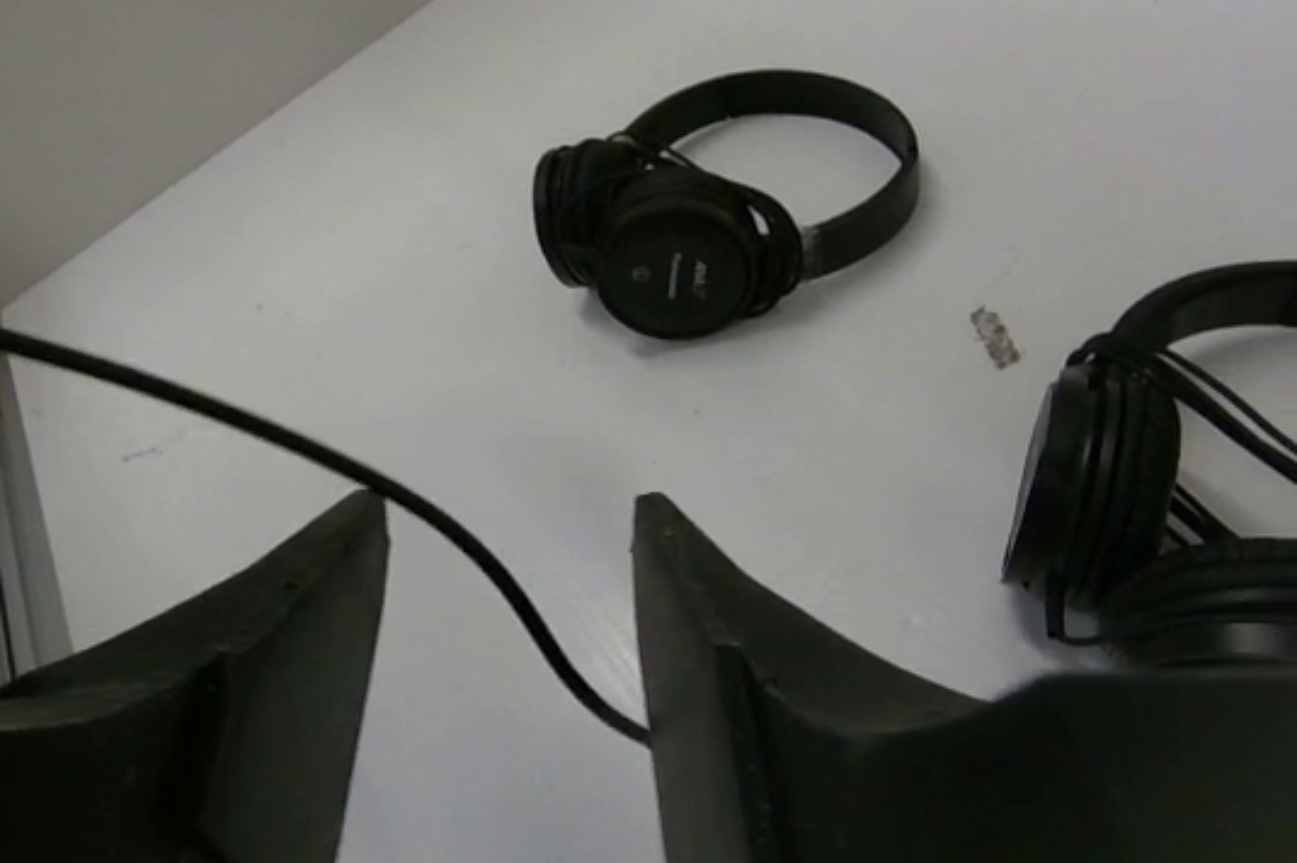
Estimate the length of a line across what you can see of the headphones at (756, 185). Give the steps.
True size ~ 17.1 cm
Edge pixels: (557, 277), (905, 117)
Size in the image = sqrt((905 - 557)**2 + (277 - 117)**2) = 383 px
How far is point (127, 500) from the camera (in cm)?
49.7
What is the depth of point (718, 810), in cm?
7.8
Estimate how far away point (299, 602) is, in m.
0.098
